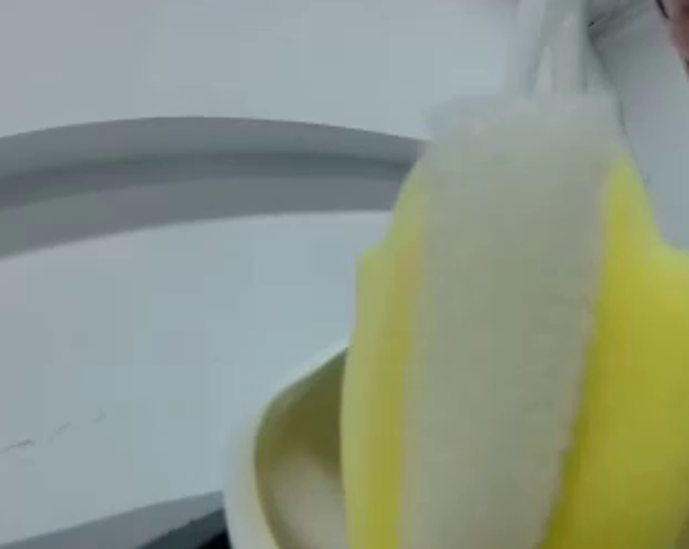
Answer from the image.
The camera sees the spot at column 328, row 171 at a depth of 101 cm.
The nearer to the camera, of the spot at column 278, row 153 and the spot at column 187, row 450, is the spot at column 187, row 450.
The distance from the spot at column 187, row 450 to the spot at column 340, row 198 is 74 cm.
The distance between the lens and the spot at column 313, row 147 is 94 cm.
As the crow flies, the spot at column 331, row 335 to the spot at column 328, row 171 is 47 cm.
The depth of the spot at column 331, row 335 is 90 cm.
The distance from the camera to the spot at column 324, row 260 is 95 cm.
